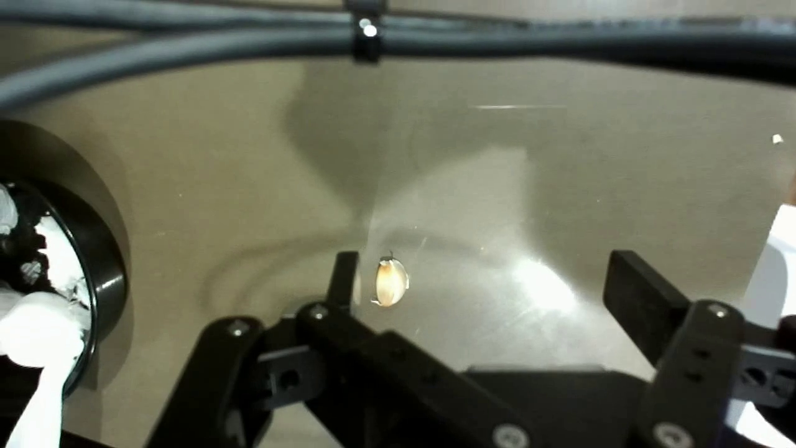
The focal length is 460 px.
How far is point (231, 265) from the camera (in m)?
0.314
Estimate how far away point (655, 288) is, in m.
0.130
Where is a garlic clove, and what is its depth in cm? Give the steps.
Location: (392, 282)
Edge pixels: (387, 307), (396, 258)
Size in the image = √((396 − 387)² + (307 − 258)²) = 50 px
True size ≈ 3.2 cm
Depth = focal length × true size / size in the image = 460 × 3.2 / 50 = 29.4 cm
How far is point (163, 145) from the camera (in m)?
0.306
